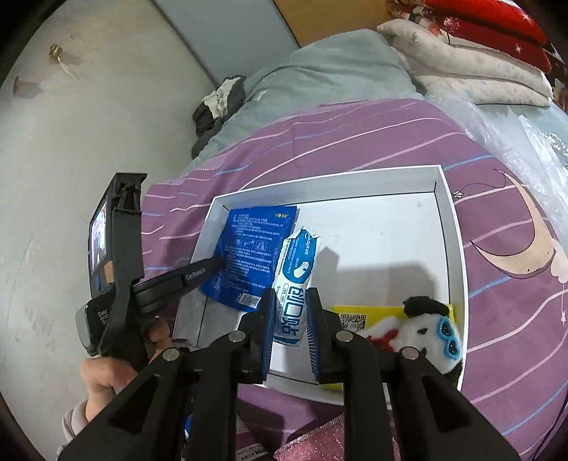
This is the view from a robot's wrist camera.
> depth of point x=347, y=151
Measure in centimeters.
about 22.9 centimeters
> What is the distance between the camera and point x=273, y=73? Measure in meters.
about 0.529 meters
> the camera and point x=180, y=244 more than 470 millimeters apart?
nope
